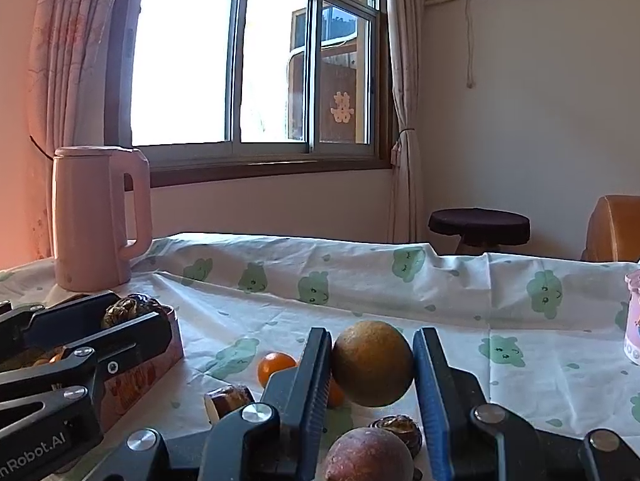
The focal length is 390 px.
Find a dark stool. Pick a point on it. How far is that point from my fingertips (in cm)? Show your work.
Where the fingertips would meet: pixel (371, 345), depth: about 12.9 cm
Dark stool: pixel (484, 230), depth: about 202.8 cm
Forward = object depth - fingertip depth = 202.8 - 12.9 = 189.9 cm
Right of the fingertips: about 62.7 cm
Down from the fingertips: about -8.5 cm
Distance = sqrt(forward^2 + right^2 + down^2) = sqrt(189.9^2 + 62.7^2 + (-8.5)^2) = 200.2 cm
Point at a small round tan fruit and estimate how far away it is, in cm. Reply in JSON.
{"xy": [372, 357], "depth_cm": 10.9}
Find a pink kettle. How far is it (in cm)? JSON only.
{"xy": [93, 250], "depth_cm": 47.0}
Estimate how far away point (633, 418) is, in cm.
22.9
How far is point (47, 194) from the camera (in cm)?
82.7
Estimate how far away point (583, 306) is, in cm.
39.8
